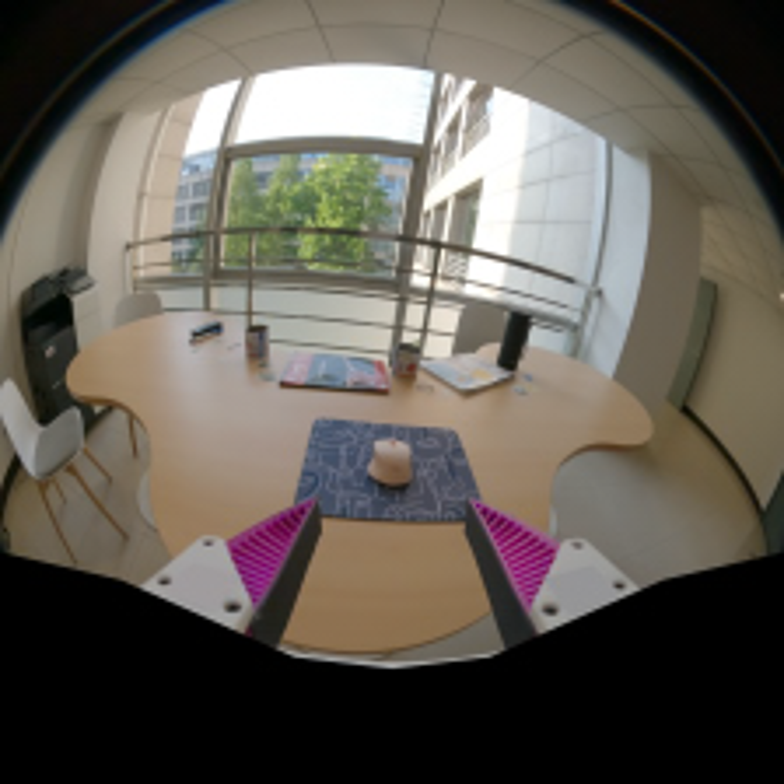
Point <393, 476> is 0.8 inches above the table.
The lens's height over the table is 14.5 inches.
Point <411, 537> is 0.0 inches above the table.
